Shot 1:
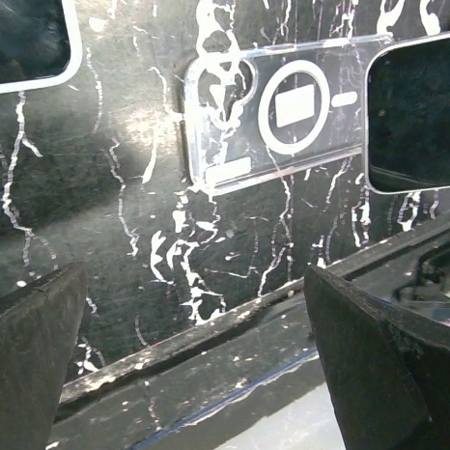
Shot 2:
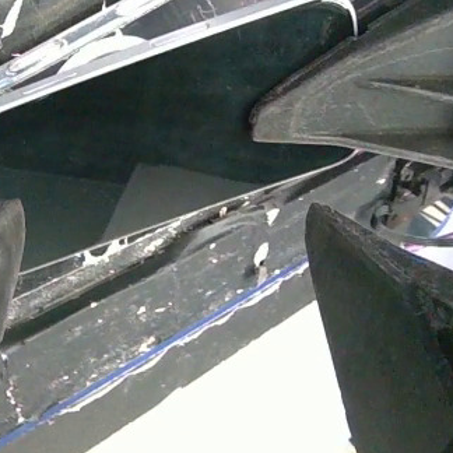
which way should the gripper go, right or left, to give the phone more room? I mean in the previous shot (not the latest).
Left.
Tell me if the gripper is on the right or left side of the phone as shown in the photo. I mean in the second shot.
Right.
